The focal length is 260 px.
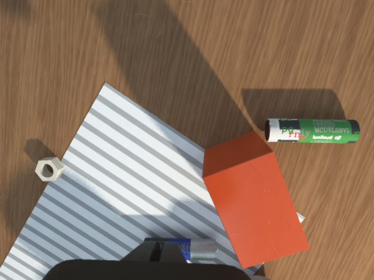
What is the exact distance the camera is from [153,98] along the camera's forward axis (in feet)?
0.702

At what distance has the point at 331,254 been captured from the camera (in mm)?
231

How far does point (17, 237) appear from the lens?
0.843 ft

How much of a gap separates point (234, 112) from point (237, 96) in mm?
13

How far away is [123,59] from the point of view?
20.9 centimetres

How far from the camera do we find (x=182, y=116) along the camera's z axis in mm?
215

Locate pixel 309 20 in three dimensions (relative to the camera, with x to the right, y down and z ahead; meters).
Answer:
(0.091, -0.090, 0.190)

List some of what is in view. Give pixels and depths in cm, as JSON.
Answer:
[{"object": "battery", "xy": [193, 247], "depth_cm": 22.3}, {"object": "block", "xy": [252, 200], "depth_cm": 15.5}, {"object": "nut", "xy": [45, 171], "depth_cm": 23.3}]

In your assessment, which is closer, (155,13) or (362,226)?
(155,13)

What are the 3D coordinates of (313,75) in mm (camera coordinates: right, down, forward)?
(99, -50, 199)

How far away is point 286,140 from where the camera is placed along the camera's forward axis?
19.6 centimetres

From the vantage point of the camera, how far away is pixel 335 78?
19.8cm

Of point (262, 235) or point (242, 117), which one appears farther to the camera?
point (242, 117)

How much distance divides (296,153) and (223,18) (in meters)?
0.123

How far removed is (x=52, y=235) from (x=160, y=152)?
0.142m

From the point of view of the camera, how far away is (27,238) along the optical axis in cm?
25.6

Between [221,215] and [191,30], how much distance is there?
0.140m

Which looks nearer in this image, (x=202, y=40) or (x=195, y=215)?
(x=202, y=40)
